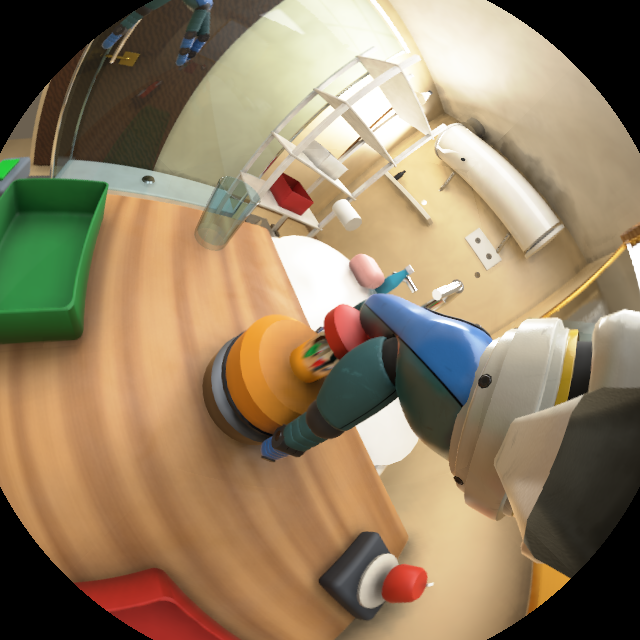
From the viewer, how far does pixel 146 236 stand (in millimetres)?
173

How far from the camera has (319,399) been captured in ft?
0.317

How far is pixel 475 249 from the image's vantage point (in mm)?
1577

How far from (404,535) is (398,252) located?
2.247m

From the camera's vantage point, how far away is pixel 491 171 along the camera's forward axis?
1083mm

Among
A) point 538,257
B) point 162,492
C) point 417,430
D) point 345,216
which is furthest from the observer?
point 538,257

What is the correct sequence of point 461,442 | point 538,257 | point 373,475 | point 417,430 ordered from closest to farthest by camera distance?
point 461,442
point 417,430
point 373,475
point 538,257

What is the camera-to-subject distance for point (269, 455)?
11.8 centimetres

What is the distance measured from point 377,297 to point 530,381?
0.098 m

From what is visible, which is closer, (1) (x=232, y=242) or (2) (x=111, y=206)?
(2) (x=111, y=206)

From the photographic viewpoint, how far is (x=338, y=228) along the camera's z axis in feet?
8.226

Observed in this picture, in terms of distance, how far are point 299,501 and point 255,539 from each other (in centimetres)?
5.9

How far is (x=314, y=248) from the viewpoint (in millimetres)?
465

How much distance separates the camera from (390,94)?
0.883 meters

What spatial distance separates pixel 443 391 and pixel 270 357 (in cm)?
10.2

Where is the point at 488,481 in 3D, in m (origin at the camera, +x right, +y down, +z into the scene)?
(0.038, 0.036, 0.028)

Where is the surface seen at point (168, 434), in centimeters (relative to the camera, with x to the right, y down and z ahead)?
(-11.1, 8.4, 11.6)

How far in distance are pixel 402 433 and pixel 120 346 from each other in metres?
0.423

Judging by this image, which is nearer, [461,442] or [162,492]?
[461,442]

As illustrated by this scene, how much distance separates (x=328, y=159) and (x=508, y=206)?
145.4cm

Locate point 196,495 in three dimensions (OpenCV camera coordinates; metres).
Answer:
(-0.090, 0.128, 0.103)

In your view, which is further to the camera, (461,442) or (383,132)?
(383,132)

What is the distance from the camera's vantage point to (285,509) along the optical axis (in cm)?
14.0
